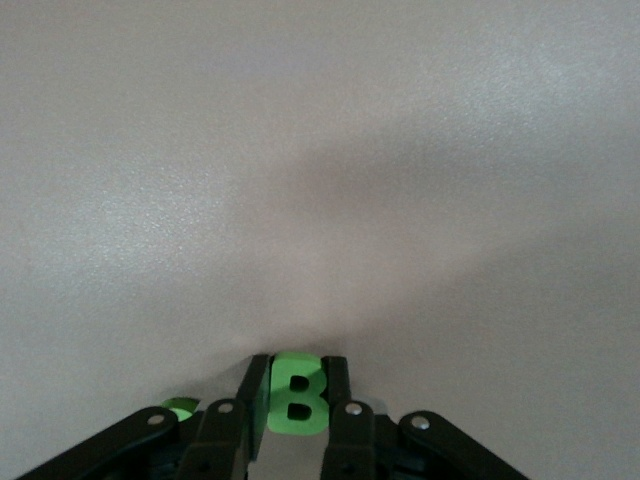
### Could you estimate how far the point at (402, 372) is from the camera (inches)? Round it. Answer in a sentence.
From where the picture was taken, the point at (402, 372) is about 6in away.

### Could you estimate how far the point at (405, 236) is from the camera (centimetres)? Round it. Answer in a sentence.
The point at (405, 236) lies at roughly 15cm from the camera.

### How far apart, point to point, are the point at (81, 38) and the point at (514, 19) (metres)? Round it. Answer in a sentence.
The distance from the point at (81, 38) to the point at (514, 19) is 0.16m.

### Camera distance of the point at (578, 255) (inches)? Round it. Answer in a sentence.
Seen from the camera, the point at (578, 255) lies at a depth of 6in.

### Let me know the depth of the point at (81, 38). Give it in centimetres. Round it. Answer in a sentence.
The point at (81, 38) lies at roughly 14cm from the camera.

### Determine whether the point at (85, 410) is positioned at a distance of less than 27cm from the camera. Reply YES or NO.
YES.

